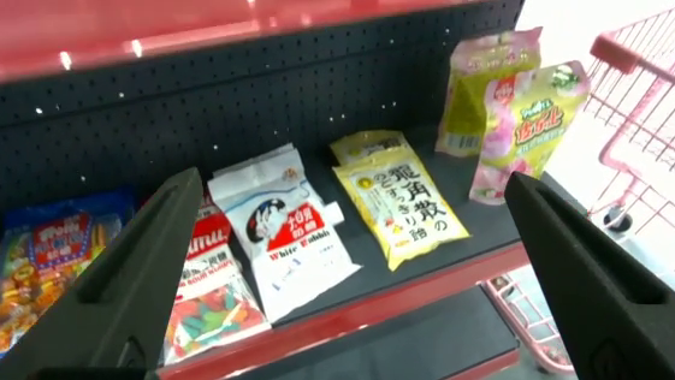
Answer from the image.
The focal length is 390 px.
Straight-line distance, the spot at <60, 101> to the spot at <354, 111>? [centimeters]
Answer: approximately 41.6 centimeters
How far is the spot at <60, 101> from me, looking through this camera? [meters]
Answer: approximately 0.474 meters
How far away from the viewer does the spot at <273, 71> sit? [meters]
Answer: approximately 0.560 meters
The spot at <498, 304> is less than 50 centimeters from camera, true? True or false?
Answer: false
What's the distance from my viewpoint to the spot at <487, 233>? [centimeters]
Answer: approximately 57.8 centimeters
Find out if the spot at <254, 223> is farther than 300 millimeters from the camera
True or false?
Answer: true
